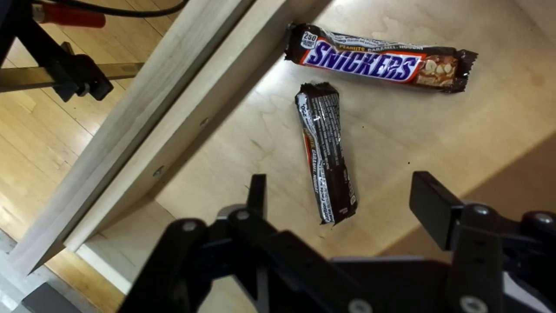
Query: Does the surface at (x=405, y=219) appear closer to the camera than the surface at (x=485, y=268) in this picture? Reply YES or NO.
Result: NO.
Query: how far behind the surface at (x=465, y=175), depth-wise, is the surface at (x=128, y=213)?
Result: 0.042 m.
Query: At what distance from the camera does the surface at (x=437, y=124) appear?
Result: 0.262 m.
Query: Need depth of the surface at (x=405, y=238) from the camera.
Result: 0.296 m.
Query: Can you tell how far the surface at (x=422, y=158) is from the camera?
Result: 0.272 m.
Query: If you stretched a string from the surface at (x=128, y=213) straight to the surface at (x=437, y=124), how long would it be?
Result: 0.293 m.
